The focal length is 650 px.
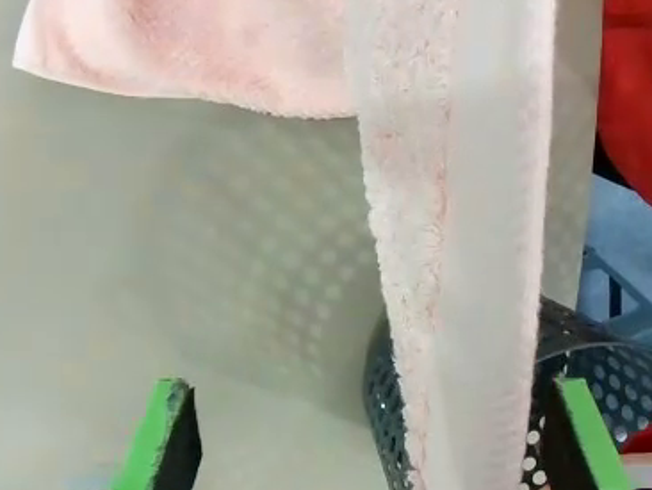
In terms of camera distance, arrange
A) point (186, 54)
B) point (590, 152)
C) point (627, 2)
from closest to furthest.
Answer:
1. point (186, 54)
2. point (627, 2)
3. point (590, 152)

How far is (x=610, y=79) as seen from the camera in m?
0.546

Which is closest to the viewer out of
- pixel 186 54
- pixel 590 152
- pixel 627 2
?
pixel 186 54

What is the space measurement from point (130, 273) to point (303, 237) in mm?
145

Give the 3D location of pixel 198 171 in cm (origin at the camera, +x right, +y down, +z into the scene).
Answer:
(-9.9, -5.7, 49.3)

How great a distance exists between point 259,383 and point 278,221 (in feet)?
0.498

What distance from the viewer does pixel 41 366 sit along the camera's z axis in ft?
1.689

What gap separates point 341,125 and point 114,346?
0.264 meters

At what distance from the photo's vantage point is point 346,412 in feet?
1.961

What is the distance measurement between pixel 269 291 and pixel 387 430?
0.152 metres

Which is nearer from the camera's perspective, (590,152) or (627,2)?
(627,2)

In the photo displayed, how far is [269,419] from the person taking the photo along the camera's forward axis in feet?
1.909

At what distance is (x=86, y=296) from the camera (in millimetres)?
505

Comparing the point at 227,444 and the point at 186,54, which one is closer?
the point at 186,54

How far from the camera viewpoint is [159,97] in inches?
18.32

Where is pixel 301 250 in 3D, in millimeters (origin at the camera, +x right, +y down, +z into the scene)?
(-20, 4, 534)

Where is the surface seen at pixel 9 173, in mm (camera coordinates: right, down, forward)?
(-246, -54, 458)

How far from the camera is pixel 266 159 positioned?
502 mm

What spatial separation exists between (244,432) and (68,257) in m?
0.228

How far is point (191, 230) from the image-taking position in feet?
1.663

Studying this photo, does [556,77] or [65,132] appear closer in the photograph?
[65,132]

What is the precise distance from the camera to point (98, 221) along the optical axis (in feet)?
1.600

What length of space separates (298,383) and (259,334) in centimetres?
6.4
